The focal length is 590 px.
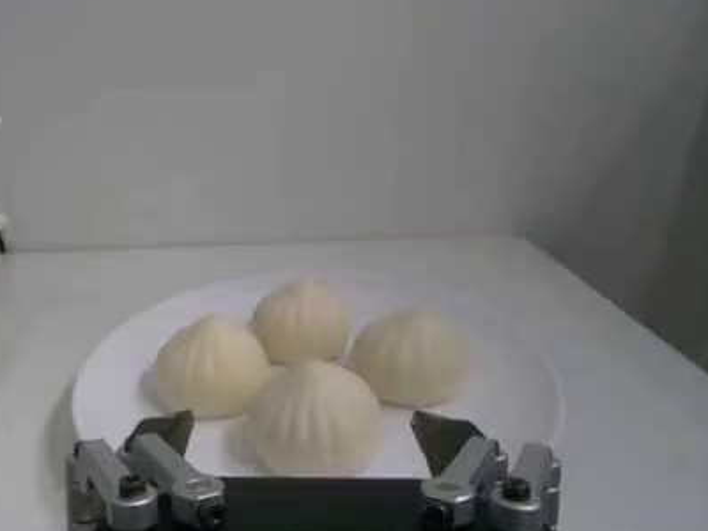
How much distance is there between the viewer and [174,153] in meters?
0.647

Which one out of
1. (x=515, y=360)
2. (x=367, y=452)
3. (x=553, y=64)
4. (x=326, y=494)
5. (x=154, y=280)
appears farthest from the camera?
(x=553, y=64)

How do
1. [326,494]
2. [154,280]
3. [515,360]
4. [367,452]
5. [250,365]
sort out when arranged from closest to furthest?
[326,494]
[367,452]
[250,365]
[515,360]
[154,280]

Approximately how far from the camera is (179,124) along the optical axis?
25.07 inches

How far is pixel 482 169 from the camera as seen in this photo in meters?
0.704

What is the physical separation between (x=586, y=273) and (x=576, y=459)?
461 mm

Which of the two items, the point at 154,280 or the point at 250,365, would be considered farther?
the point at 154,280

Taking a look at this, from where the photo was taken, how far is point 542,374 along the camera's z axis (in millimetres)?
392

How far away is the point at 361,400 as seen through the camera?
32.0 cm

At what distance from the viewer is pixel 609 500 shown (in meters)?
0.322

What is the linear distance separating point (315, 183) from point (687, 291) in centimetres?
49.6

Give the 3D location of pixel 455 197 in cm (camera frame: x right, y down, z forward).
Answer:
(11.6, -7.9, 71.1)

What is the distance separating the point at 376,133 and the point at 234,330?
1.210ft

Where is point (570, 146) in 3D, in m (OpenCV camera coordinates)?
(0.243, -0.135, 0.709)

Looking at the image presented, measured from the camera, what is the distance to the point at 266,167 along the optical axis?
0.667 metres

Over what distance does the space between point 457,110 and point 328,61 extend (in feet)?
0.504

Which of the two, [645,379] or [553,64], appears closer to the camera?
[645,379]

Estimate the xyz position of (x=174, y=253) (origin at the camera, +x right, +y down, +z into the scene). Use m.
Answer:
(-0.208, -0.013, 0.660)

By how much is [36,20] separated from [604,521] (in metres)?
0.656

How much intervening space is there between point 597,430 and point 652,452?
1.21 inches

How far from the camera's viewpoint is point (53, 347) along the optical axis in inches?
17.74

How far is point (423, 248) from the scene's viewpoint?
27.04 inches

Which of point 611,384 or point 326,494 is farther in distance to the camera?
point 611,384
